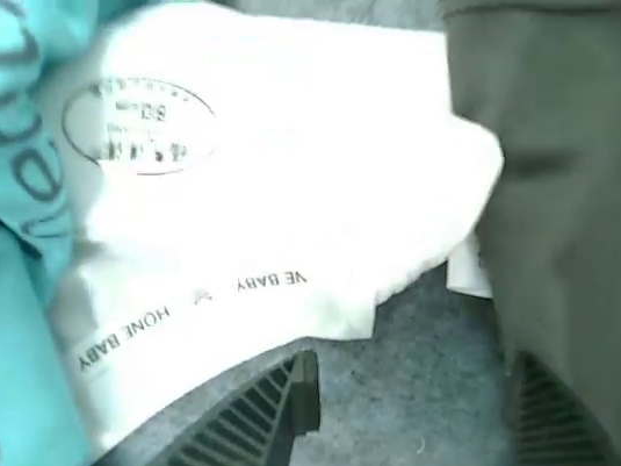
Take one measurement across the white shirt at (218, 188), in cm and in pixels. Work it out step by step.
Real size ~ 10.2 cm
Edge pixels: (75, 253), (448, 86)
Size in pixels = sqrt((448 - 75)**2 + (253 - 86)**2) = 409 px
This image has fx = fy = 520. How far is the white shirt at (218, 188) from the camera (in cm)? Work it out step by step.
Distance = focal length * real size / size in pixels = 520 * 10.2 / 409 = 13.0 cm
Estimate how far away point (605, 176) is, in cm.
14.0
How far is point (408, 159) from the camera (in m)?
0.115
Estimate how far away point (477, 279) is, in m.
0.145
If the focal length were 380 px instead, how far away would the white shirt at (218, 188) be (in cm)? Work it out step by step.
Distance = focal length * real size / size in pixels = 380 * 10.2 / 409 = 9.5 cm
